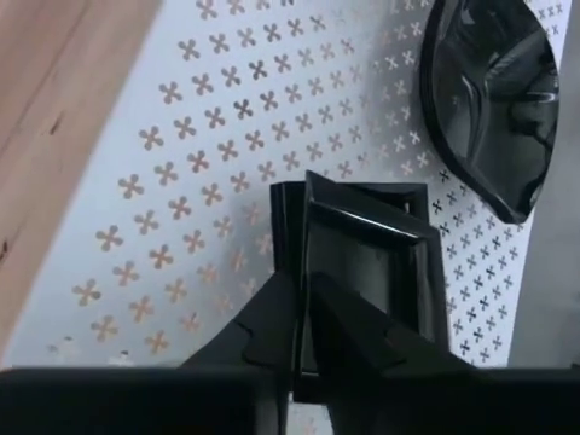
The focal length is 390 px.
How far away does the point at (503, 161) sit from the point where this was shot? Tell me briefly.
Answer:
Roughly 6.9 inches from the viewpoint.
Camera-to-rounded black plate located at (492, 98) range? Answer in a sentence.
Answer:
The rounded black plate located at (492, 98) sits about 6.9 inches away.
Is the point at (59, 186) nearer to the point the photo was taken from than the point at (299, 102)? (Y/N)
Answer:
N.
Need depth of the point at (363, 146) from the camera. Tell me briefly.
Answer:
Roughly 6.4 inches.
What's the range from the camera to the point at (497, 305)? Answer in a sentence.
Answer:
It's roughly 8.1 inches from the lens.
